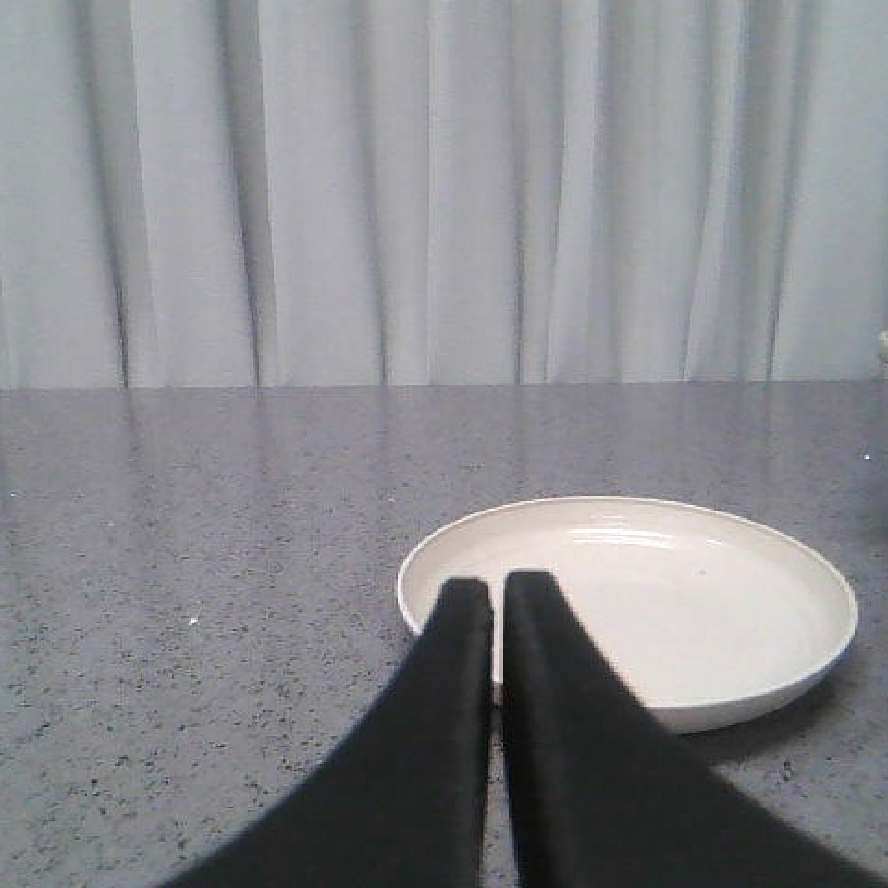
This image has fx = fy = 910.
Q1. how far left or right do the fingers have to go to be in line with the white plate
In cm, please. Roughly is fine.
A1. right: 11 cm

Q2. i need the depth for the white plate
In cm, please. Roughly is fine.
A2. 41 cm

